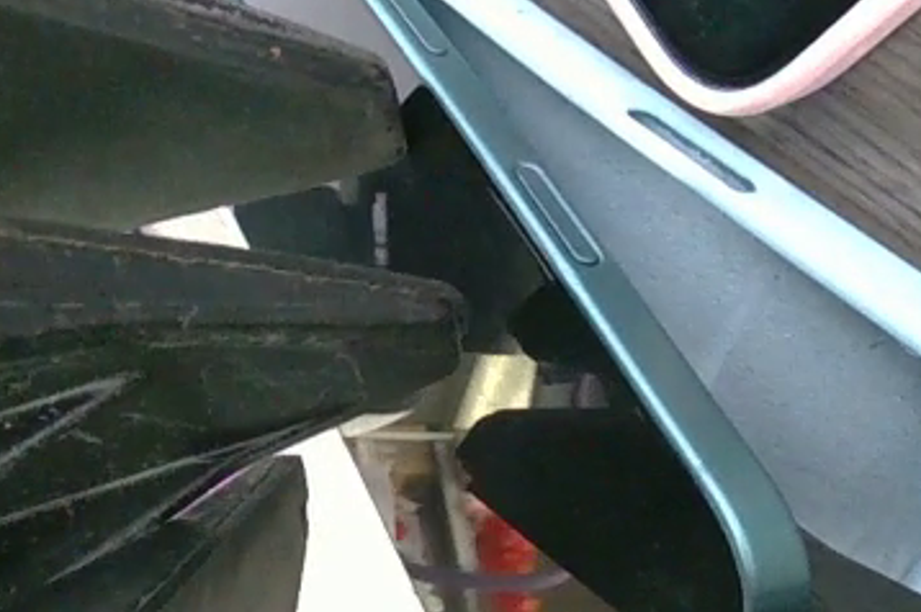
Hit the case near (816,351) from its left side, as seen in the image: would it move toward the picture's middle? No
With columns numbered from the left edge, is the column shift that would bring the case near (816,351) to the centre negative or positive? Negative
